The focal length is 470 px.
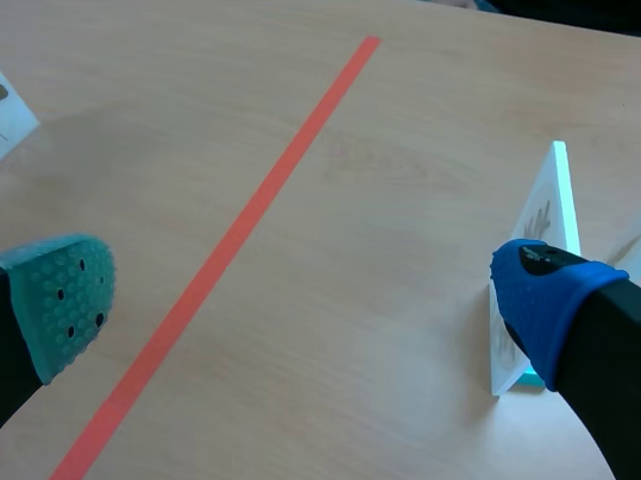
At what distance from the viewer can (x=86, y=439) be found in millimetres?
327

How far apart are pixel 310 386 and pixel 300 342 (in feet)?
0.114

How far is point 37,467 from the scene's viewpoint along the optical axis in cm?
32.0

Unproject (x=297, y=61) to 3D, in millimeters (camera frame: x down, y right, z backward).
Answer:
(-210, -26, -549)

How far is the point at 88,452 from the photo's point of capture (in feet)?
1.057

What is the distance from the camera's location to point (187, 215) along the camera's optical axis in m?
0.433

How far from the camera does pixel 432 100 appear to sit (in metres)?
0.488

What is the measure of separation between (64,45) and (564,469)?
71.3 cm

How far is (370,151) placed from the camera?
45.5 centimetres

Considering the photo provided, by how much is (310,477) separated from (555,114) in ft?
1.330

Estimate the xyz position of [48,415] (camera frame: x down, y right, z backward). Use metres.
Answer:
(0.126, -0.195, -0.340)

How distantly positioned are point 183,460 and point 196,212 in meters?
0.213

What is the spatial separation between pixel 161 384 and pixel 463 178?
1.006 feet

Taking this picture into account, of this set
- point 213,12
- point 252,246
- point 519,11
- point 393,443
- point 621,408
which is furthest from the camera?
point 519,11

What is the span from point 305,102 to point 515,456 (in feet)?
1.271

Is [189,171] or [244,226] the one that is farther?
[189,171]

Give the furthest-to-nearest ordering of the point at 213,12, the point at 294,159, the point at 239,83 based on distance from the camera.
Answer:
1. the point at 213,12
2. the point at 239,83
3. the point at 294,159

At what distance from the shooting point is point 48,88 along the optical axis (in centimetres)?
57.1

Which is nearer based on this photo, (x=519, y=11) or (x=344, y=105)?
(x=344, y=105)

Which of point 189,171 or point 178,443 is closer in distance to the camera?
point 178,443

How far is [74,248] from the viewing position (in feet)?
0.323

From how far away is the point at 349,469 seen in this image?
0.297 meters

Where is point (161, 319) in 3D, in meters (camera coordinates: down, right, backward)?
(0.063, -0.126, -0.375)
